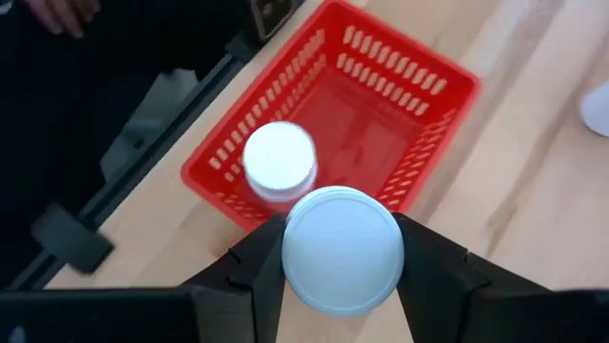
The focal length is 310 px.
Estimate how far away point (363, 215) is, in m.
0.085
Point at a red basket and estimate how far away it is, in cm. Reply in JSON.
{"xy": [354, 81], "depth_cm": 24.2}
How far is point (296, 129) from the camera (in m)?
0.160
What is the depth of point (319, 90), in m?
0.244
